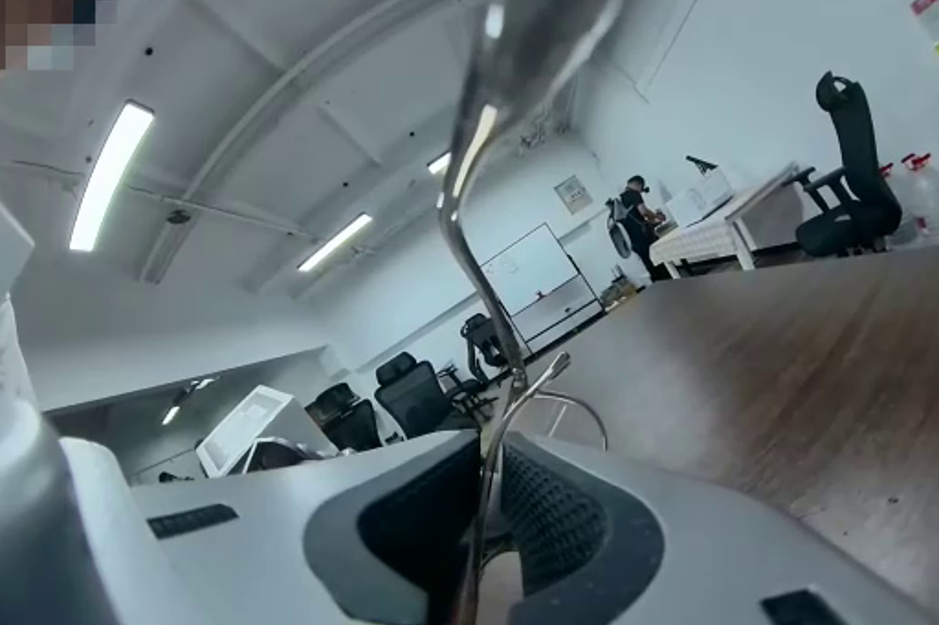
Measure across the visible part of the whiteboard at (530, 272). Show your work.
Real span ≈ 84.4 cm
Edges: (512, 244), (544, 293)
Span in pixels = √((544 - 512)² + (293 - 244)²) = 59 px
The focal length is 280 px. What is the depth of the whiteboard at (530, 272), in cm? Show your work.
Depth = focal length × real span / span in pixels = 280 × 84.4 / 59 = 400.5 cm
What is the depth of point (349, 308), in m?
4.622
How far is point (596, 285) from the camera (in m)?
4.166
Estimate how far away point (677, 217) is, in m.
1.911
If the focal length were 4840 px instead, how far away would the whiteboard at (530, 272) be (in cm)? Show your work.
Depth = focal length × real span / span in pixels = 4840 × 84.4 / 59 = 6923.7 cm
